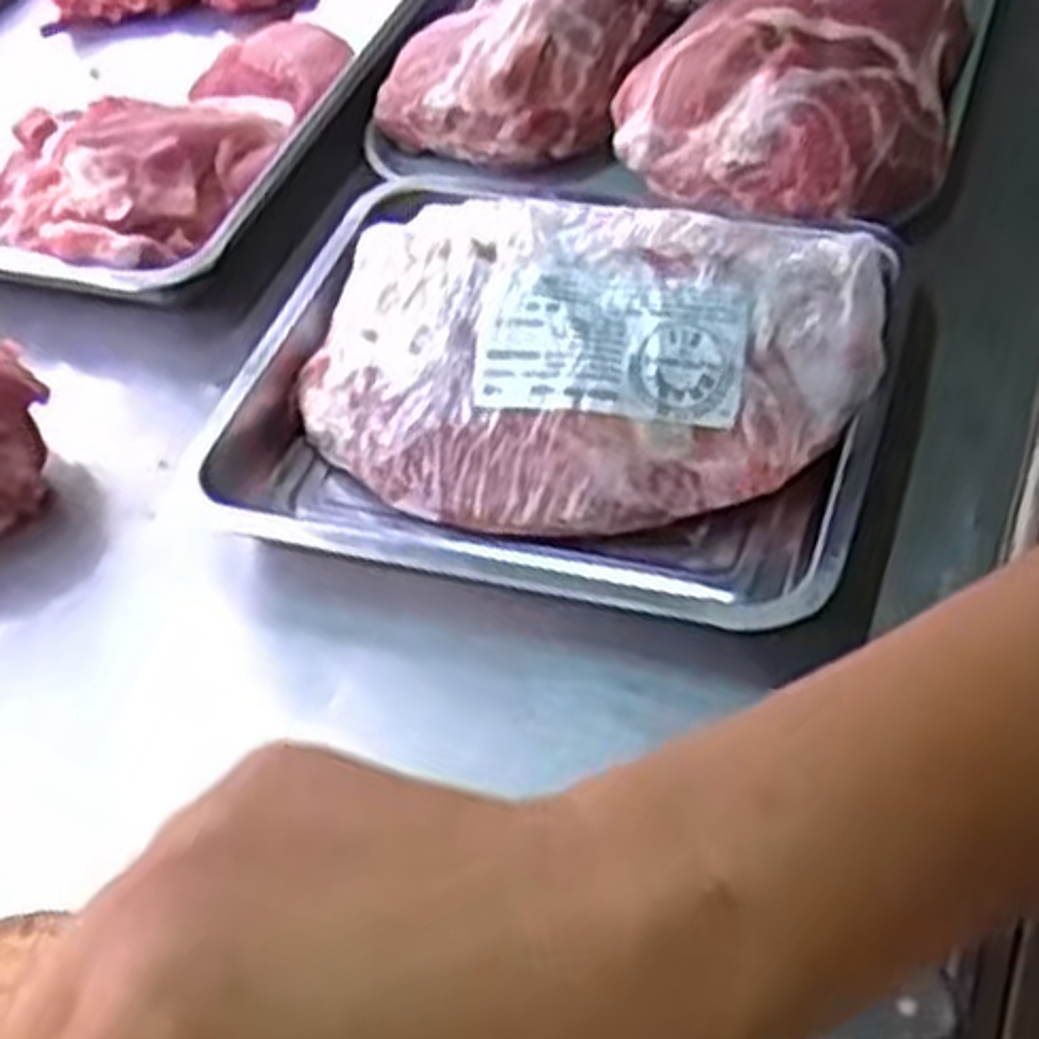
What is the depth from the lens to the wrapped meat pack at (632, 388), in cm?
70.1
